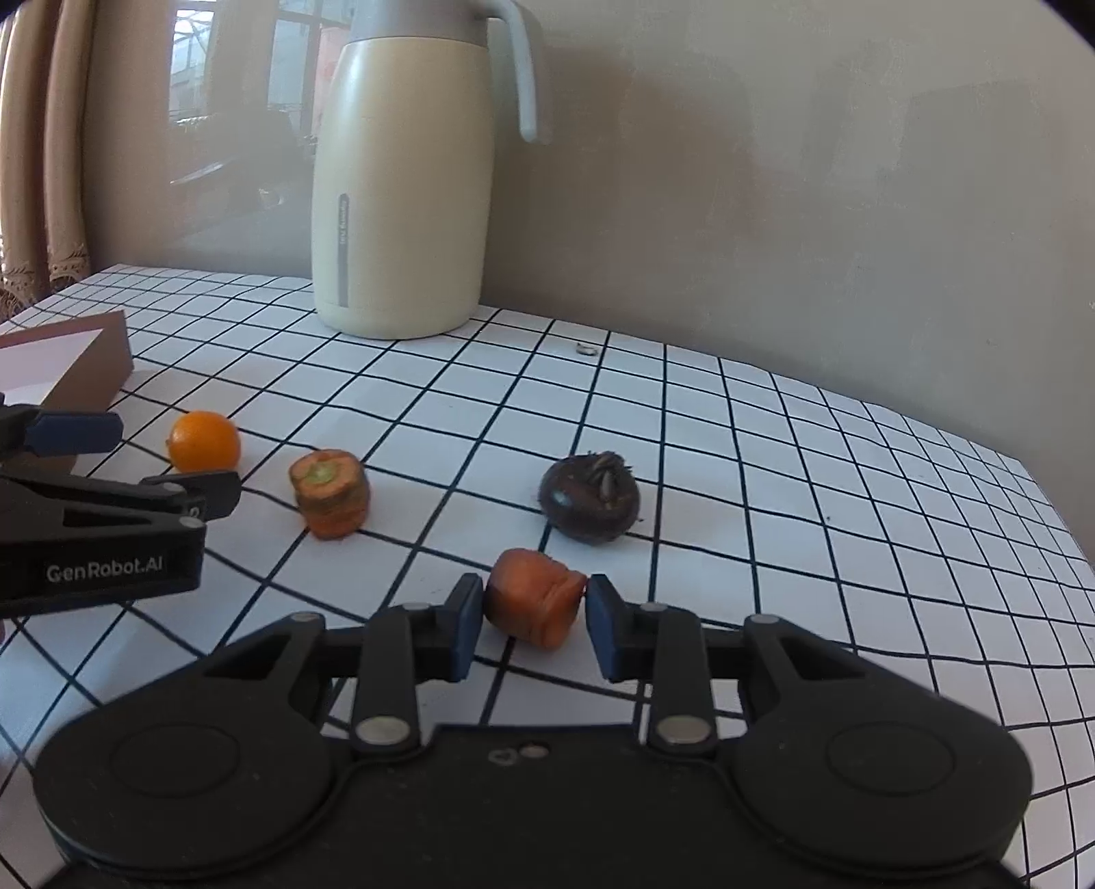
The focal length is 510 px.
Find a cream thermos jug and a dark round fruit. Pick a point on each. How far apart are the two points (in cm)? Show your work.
Cream thermos jug: pixel (404, 152), depth: about 27.1 cm
Dark round fruit: pixel (587, 495), depth: about 20.5 cm
Offset across the image: about 23.3 cm
Depth offset = 27.1 - 20.5 = 6.6 cm
Straight-line distance = sqrt(offset across the image^2 + depth offset^2) = sqrt(23.3^2 + 6.6^2) = 24.2 cm
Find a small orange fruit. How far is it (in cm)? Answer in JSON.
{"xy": [203, 442], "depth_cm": 19.4}
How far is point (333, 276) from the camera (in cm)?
31.8
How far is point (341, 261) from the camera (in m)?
0.310
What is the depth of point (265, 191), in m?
0.428
